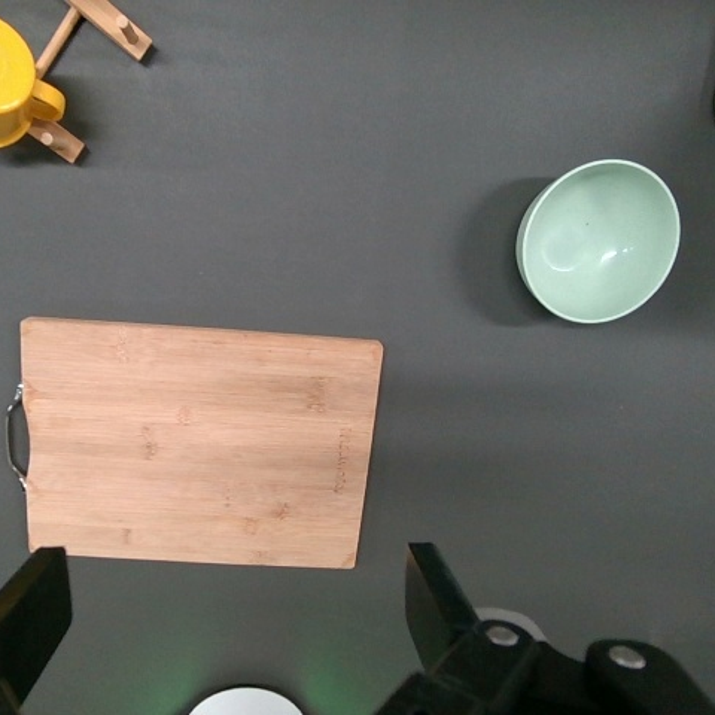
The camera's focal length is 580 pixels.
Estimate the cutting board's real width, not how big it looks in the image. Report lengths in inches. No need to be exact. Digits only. 13
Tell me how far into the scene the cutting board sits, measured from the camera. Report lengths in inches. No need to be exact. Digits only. 22
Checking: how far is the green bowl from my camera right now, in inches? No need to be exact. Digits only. 21
